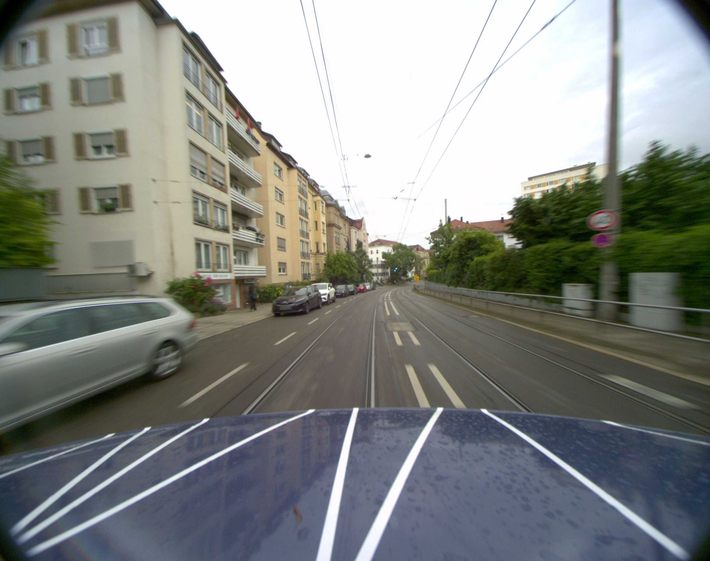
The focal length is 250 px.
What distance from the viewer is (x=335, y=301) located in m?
20.5

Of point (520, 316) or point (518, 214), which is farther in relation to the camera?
point (518, 214)

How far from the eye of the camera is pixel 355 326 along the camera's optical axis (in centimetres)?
892

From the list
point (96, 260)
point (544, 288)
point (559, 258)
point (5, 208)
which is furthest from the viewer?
point (96, 260)

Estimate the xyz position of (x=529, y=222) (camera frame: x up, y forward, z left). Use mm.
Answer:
(2760, 11234, -7784)

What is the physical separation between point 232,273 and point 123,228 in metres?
6.08

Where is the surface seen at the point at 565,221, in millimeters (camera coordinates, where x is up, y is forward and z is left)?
(2662, 10730, -8985)

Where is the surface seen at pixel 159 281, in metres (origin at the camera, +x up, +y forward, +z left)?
(0.10, 13.08, 10.34)

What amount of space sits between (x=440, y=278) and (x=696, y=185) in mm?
24594

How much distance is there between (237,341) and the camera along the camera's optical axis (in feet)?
25.1

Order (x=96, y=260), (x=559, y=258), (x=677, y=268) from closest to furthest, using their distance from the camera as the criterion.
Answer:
1. (x=677, y=268)
2. (x=559, y=258)
3. (x=96, y=260)

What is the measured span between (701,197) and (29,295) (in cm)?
1785

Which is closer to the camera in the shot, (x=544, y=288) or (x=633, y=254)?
(x=633, y=254)

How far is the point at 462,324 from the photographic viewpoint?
28.4ft

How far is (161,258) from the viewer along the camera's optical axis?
13244 mm

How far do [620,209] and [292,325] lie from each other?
12718 mm

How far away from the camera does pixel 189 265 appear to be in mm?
13889

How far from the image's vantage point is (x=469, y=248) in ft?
69.3

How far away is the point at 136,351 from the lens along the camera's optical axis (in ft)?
12.5

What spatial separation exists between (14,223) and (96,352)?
7.60 meters

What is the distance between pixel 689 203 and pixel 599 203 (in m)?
2.48

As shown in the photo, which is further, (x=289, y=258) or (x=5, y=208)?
(x=289, y=258)

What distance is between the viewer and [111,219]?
13.0 metres
